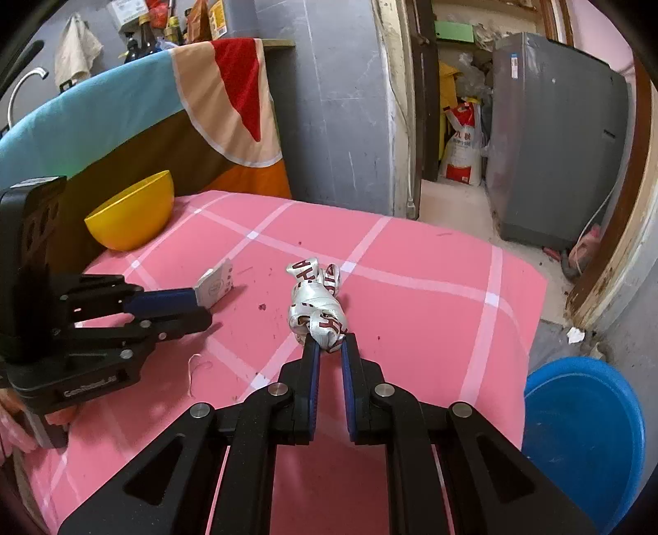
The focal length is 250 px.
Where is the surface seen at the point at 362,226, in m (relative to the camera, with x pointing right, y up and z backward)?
(0.032, 0.042, -0.220)

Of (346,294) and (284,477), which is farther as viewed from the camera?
(346,294)

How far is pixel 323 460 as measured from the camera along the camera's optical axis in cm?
9.3

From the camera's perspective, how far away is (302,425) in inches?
2.49

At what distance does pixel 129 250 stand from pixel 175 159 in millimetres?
175

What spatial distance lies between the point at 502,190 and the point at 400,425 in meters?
1.097

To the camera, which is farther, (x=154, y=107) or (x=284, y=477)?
(x=154, y=107)

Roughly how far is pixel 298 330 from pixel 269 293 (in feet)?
0.196

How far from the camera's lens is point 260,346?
15.0 centimetres

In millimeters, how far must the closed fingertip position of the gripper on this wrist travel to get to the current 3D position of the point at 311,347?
25

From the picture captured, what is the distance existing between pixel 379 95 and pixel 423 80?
2.659 feet

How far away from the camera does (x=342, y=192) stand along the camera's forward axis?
663 millimetres

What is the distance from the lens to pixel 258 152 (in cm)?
44.2

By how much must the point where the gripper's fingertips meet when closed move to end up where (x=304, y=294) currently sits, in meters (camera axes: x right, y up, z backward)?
(-0.013, 0.026, -0.005)

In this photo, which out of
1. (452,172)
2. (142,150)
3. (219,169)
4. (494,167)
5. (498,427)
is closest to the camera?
(498,427)

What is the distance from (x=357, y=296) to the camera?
6.49 inches

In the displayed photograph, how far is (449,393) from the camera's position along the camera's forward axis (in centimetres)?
9.9

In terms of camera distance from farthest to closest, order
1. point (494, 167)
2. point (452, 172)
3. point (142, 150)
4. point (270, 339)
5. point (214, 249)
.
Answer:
point (452, 172) → point (494, 167) → point (142, 150) → point (214, 249) → point (270, 339)

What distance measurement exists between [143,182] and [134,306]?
273 mm

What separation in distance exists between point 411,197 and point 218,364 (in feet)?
1.977

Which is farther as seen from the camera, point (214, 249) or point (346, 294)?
point (214, 249)

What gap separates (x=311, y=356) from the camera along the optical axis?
9.8cm

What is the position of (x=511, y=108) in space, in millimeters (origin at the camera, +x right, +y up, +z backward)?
(685, 616, -590)

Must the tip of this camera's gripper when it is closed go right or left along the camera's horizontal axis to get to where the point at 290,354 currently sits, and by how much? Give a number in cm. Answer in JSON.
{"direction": "left", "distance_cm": 2.2}

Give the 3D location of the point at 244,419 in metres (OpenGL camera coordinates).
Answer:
(-0.023, -0.041, -0.060)

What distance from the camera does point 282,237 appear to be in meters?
0.226

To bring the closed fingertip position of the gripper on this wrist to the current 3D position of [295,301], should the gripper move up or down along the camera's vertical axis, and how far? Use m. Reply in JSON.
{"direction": "up", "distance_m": 0.022}
